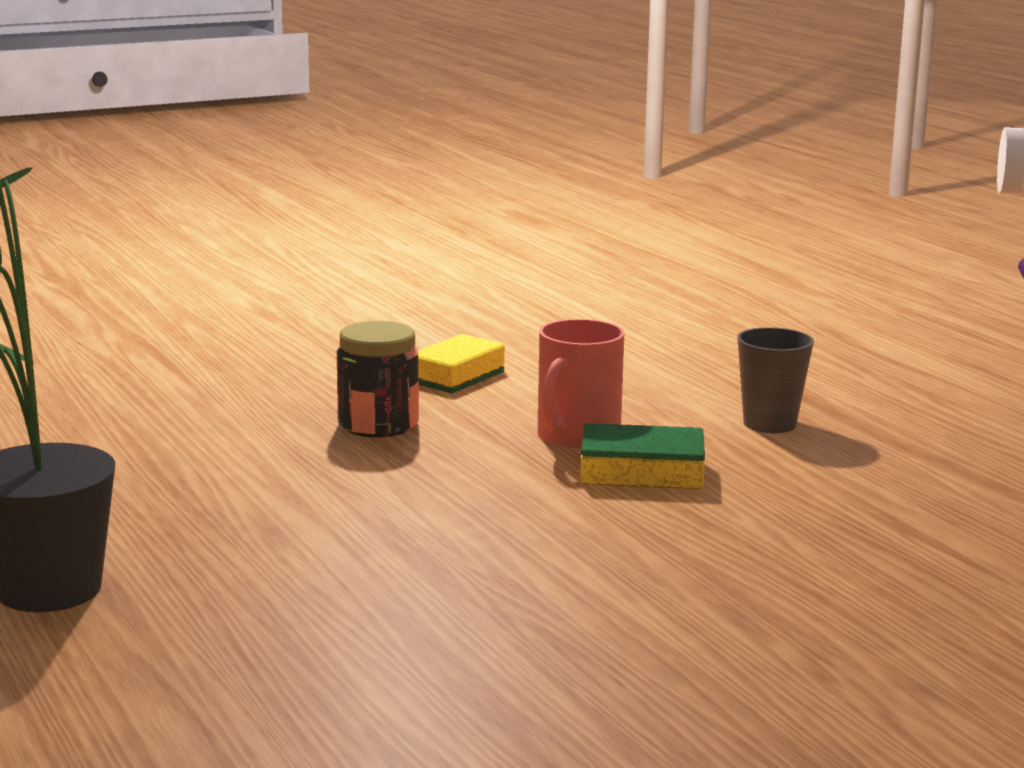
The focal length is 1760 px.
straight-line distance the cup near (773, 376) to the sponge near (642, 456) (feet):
0.6
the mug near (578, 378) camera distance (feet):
5.3
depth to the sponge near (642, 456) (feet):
5.1
